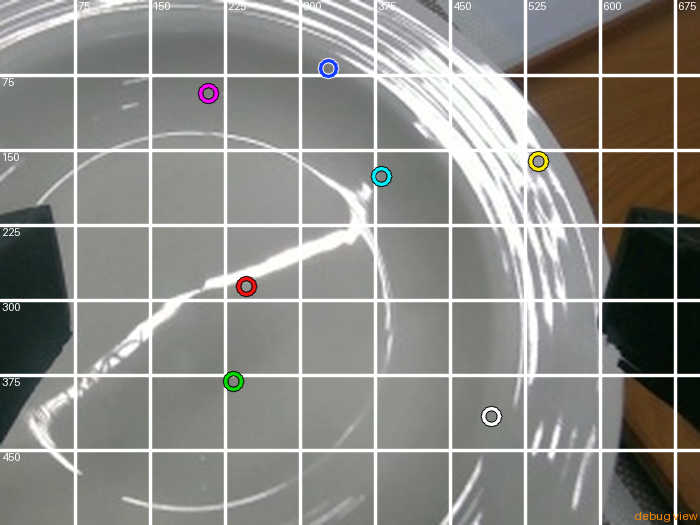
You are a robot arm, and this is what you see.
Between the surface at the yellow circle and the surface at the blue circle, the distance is 2.7 inches.
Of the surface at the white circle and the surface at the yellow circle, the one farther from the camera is the surface at the yellow circle.
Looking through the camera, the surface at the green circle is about 5.7 inches away.
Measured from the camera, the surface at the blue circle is 6.6 inches away.
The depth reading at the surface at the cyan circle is 6.6 inches.
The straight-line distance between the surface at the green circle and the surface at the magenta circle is 3.5 inches.
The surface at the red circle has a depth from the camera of 6.1 inches.
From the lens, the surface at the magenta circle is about 6.6 inches away.
